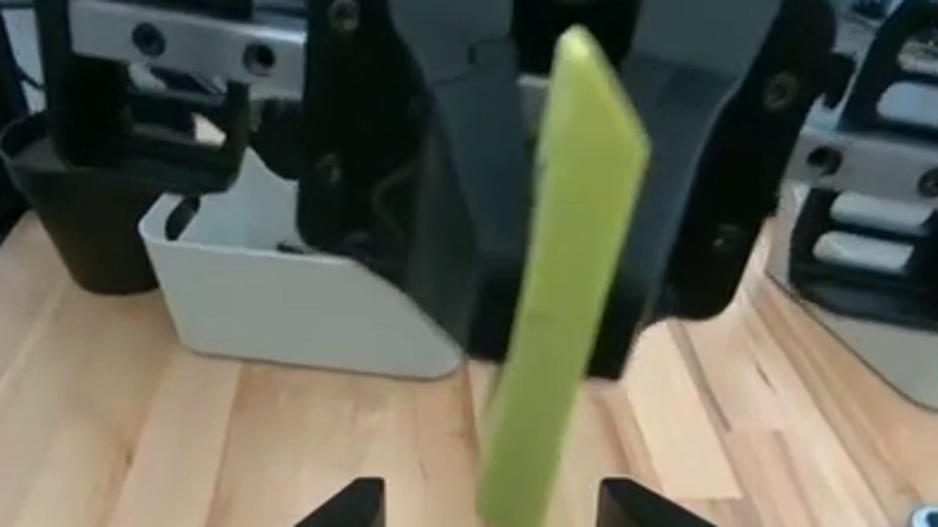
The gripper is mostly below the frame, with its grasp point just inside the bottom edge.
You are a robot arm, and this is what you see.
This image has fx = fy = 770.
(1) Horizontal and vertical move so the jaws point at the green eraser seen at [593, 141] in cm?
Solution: 0.2 centimeters to the right, 5.2 centimeters up
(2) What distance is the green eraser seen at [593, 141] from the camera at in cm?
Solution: about 6.2 centimeters
